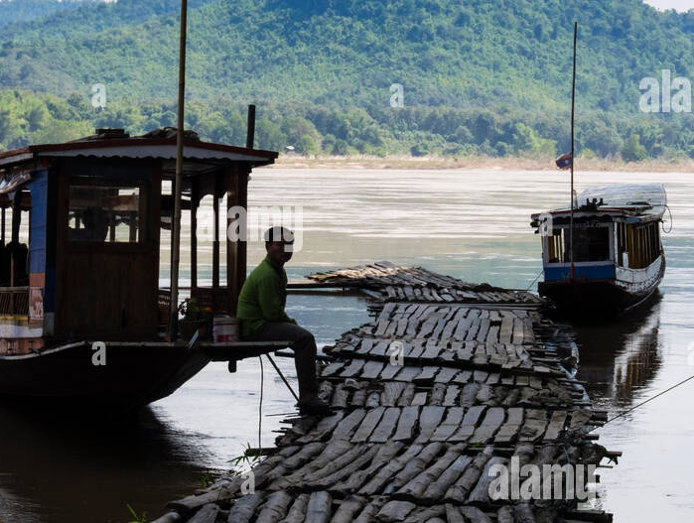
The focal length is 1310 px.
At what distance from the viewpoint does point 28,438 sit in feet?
47.0

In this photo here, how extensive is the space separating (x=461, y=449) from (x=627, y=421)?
5.34 metres

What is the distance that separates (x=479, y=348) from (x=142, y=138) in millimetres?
5704

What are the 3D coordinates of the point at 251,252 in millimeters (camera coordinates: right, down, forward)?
(-3009, -282, 41206)

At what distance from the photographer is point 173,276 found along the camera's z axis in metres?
13.3

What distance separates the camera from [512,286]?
2930cm

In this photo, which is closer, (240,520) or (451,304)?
(240,520)

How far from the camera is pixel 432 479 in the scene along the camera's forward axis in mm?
10048

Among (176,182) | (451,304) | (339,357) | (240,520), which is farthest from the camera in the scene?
(451,304)

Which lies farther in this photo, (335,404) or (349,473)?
(335,404)

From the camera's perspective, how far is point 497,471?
10330 millimetres

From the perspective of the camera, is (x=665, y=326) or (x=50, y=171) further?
(x=665, y=326)

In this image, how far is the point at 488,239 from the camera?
44108 millimetres

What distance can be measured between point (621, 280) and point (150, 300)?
12798 mm

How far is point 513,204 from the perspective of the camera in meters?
68.4

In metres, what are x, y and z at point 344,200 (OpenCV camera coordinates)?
(-0.17, -3.14, 68.14)

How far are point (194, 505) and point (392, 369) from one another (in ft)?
20.7

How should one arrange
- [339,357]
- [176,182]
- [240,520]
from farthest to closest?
[339,357]
[176,182]
[240,520]

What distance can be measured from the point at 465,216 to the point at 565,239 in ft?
105

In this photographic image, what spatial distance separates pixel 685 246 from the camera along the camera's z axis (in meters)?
44.3

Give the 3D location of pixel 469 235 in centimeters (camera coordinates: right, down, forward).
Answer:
(421, -89, 4573)

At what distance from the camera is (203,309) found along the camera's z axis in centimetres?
1403

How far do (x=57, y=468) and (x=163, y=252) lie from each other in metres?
18.2
